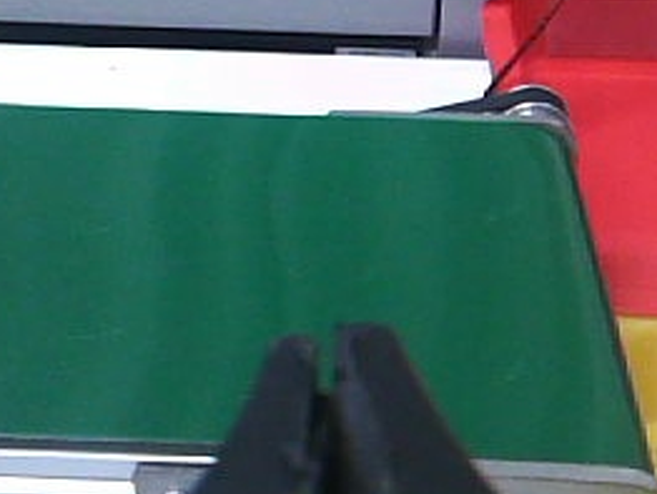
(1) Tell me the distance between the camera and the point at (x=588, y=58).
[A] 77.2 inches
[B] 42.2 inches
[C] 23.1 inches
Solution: [C]
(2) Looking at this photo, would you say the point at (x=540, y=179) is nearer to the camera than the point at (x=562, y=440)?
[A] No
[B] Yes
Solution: [A]
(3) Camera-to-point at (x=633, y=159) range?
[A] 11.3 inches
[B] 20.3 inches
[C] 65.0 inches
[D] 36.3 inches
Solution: [B]
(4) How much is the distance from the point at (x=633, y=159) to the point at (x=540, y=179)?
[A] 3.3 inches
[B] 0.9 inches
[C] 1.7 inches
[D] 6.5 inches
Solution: [D]
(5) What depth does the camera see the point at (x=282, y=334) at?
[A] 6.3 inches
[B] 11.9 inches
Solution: [B]
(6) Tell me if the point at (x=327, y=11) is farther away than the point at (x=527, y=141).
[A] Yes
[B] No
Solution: [A]
